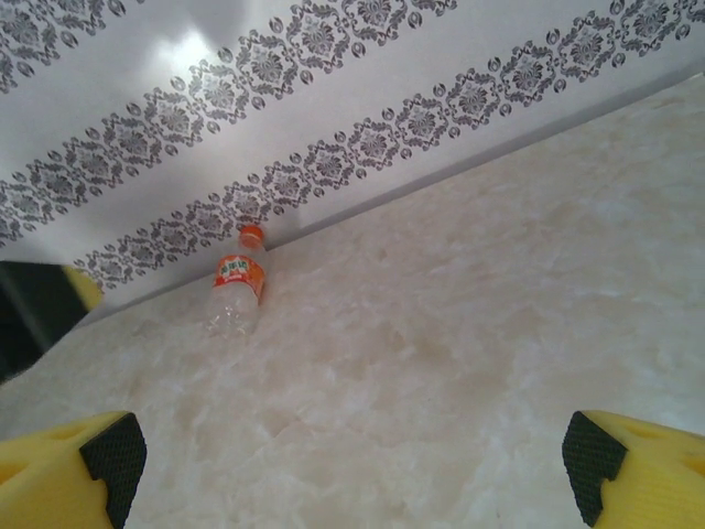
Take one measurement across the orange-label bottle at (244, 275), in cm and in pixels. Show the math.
Actual size ≈ 5.6 cm
Edge pixels: (217, 268), (264, 281)
Size in the image = √((264 - 217)² + (281 - 268)²) = 49 px
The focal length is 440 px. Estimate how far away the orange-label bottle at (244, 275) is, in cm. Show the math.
Distance from the camera = focal length × actual size / size in the image = 440 × 5.6 / 49 = 50.3 cm
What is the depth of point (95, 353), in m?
0.636
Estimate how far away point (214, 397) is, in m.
0.474
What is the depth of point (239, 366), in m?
0.486
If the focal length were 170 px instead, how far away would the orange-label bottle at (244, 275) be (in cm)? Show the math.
Distance from the camera = focal length × actual size / size in the image = 170 × 5.6 / 49 = 19.4 cm
